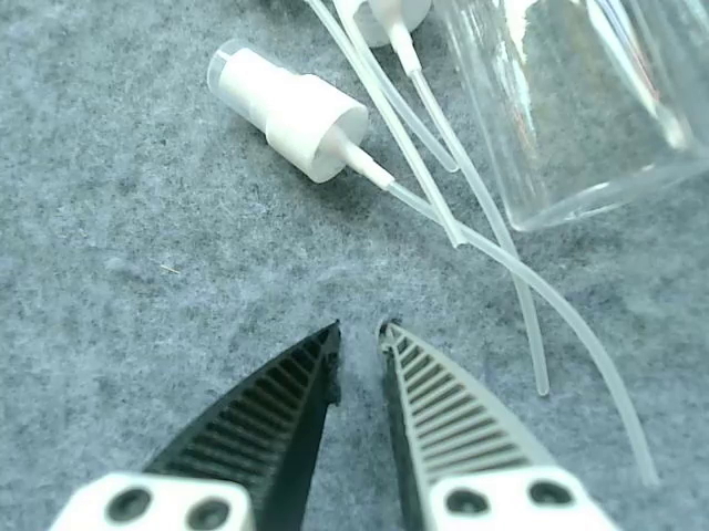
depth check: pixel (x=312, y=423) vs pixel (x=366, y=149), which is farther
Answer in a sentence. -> Between pixel (x=312, y=423) and pixel (x=366, y=149), the one lying at greater depth is pixel (x=366, y=149).
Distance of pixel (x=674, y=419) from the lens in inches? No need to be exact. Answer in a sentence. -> Seen from the camera, pixel (x=674, y=419) lies at a depth of 5 in.
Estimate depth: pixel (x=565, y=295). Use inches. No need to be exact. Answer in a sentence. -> From the lens, pixel (x=565, y=295) is about 5 in away.
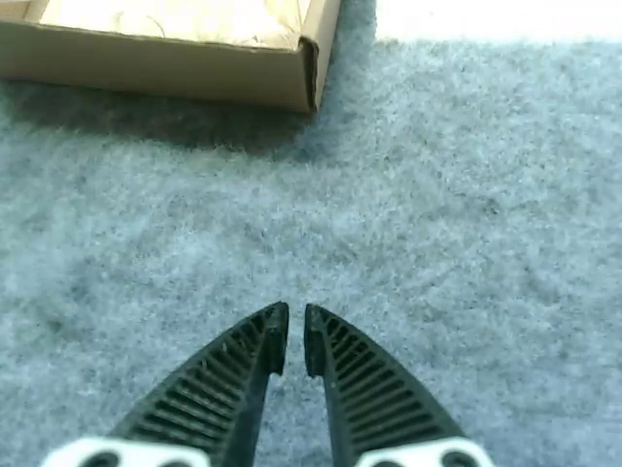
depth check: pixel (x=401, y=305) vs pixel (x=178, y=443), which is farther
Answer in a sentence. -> Between pixel (x=401, y=305) and pixel (x=178, y=443), the one lying at greater depth is pixel (x=401, y=305).
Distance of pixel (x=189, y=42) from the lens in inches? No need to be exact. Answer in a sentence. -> Seen from the camera, pixel (x=189, y=42) lies at a depth of 6 in.
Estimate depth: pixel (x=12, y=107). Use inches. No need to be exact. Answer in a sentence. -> From the lens, pixel (x=12, y=107) is about 7 in away.
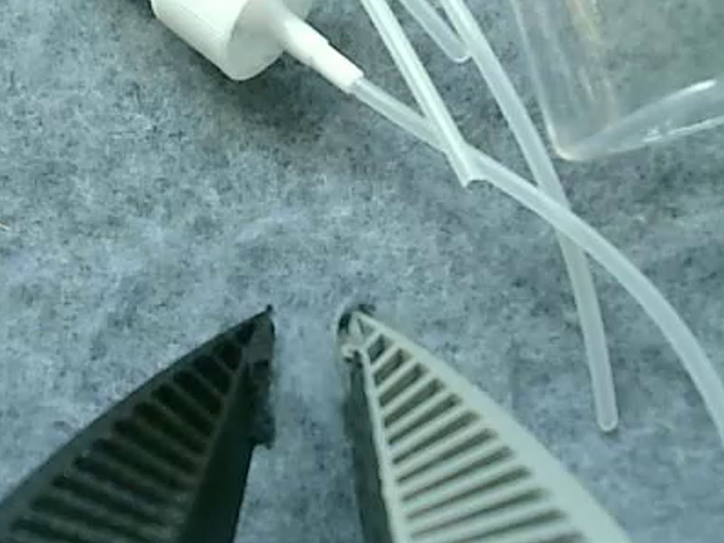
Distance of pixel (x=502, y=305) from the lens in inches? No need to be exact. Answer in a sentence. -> Seen from the camera, pixel (x=502, y=305) lies at a depth of 5 in.
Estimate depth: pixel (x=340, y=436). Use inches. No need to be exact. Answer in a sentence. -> From the lens, pixel (x=340, y=436) is about 5 in away.
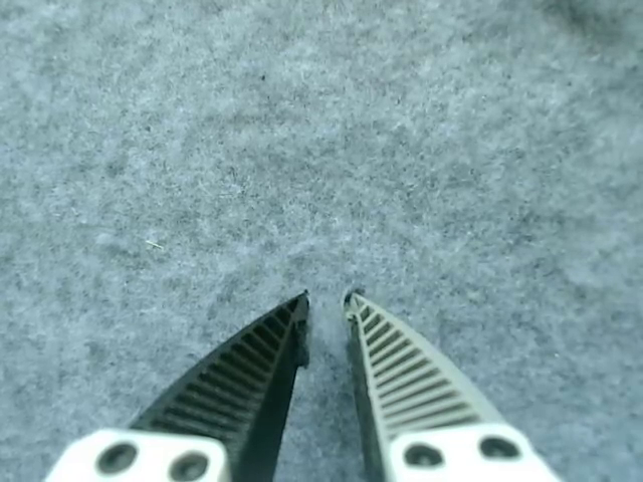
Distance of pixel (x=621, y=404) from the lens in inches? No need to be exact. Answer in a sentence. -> Seen from the camera, pixel (x=621, y=404) lies at a depth of 5 in.
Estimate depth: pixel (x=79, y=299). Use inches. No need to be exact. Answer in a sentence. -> From the lens, pixel (x=79, y=299) is about 6 in away.
